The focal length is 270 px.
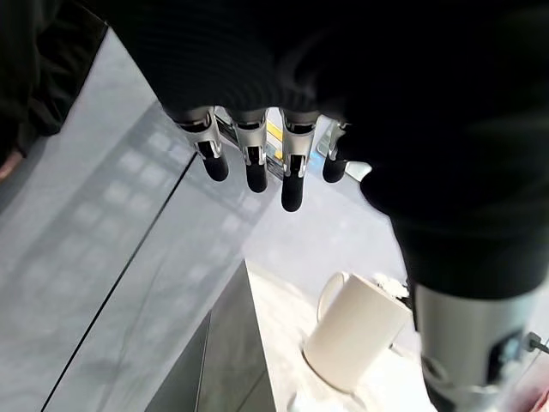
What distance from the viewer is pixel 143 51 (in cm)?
6.7

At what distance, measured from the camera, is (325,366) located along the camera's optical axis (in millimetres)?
333

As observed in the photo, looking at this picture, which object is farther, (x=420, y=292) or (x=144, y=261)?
(x=144, y=261)

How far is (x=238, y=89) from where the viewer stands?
0.245 feet

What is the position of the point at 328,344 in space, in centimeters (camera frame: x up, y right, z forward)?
(-15.4, 6.2, 33.9)

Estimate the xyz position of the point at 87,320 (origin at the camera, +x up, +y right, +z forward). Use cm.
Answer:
(-20.1, -39.8, 55.5)

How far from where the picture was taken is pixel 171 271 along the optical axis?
58.1 cm

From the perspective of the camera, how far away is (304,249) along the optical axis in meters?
0.643

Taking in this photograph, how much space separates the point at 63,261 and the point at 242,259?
0.353 m

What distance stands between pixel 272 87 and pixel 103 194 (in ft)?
1.902

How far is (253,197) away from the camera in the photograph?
601 mm

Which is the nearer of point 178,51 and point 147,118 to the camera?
point 178,51

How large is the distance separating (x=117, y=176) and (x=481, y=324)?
2.005ft

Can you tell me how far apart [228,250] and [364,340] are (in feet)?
1.190

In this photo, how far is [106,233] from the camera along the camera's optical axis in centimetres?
54.4

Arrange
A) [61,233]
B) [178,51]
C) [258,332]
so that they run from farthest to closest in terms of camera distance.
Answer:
[61,233], [258,332], [178,51]

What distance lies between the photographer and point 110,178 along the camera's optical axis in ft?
1.747

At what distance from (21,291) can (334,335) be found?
60.6 centimetres

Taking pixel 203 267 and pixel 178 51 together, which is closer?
pixel 178 51

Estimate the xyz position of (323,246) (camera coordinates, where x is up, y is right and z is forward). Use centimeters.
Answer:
(-5.8, 10.9, 65.3)

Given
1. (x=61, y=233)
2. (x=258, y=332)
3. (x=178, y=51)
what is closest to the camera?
(x=178, y=51)

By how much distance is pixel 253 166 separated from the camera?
0.176 m

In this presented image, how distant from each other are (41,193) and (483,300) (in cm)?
67.6
